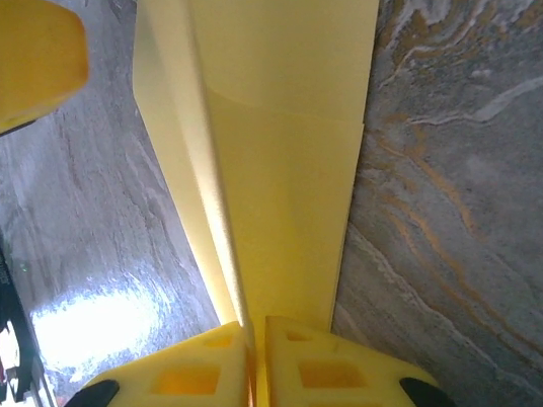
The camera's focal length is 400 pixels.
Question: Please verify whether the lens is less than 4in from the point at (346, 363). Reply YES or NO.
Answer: YES

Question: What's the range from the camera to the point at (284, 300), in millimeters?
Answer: 89mm

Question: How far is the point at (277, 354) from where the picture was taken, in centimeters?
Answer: 7.2cm

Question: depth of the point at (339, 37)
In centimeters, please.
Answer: 7.5cm

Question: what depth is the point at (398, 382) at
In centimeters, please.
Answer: 6.3cm

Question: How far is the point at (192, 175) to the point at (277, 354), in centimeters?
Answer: 6.1cm

